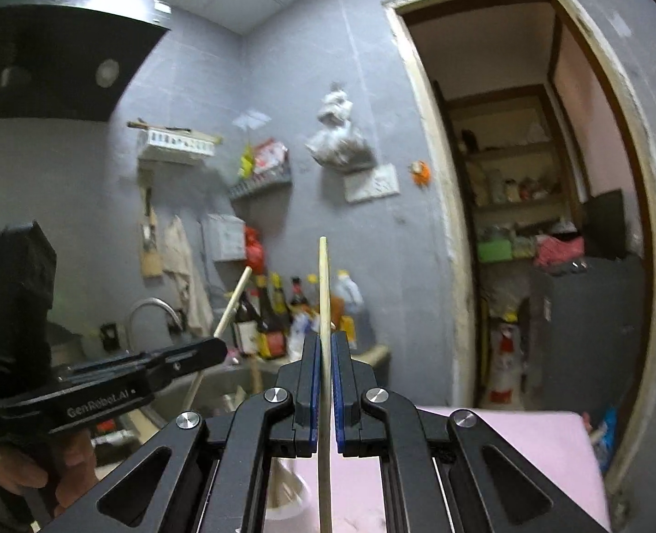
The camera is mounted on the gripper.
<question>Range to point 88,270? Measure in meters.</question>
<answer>0.589 m</answer>
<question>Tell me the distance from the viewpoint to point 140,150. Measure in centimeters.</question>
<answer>69.8 cm</answer>
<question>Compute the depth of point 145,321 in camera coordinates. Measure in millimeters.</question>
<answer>732 mm</answer>
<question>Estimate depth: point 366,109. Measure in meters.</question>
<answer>0.822 m</answer>
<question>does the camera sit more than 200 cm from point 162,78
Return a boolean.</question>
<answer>false</answer>
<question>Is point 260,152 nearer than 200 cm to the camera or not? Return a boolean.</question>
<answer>true</answer>
